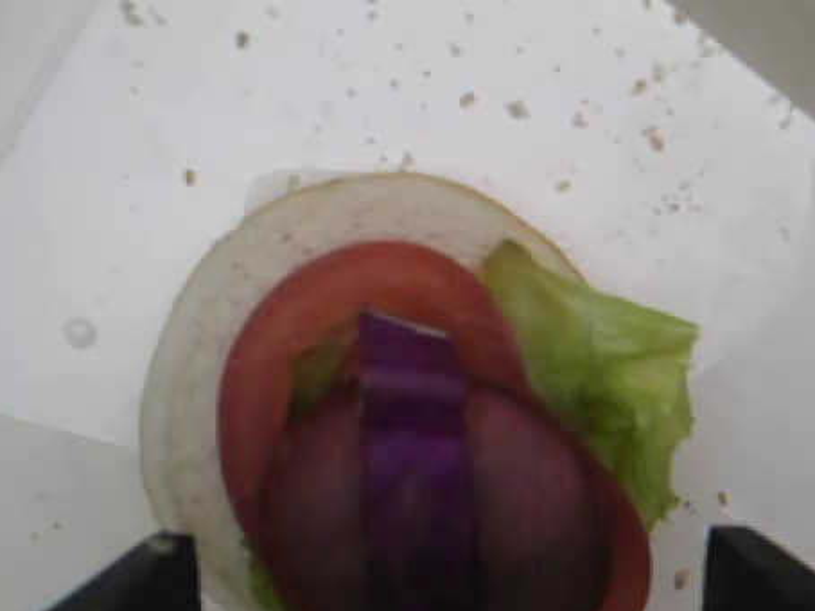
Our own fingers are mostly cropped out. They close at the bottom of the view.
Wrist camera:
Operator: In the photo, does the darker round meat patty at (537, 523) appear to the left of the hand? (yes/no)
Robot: No
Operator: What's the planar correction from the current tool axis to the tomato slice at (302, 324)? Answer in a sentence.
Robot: It's 1.0in left and 1.0in up.
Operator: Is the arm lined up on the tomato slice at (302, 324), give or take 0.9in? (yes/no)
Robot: No
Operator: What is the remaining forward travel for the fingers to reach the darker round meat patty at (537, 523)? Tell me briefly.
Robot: 0.8in along the approach axis.
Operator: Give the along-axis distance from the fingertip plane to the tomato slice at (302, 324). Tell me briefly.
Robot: The tomato slice at (302, 324): 1.6in.
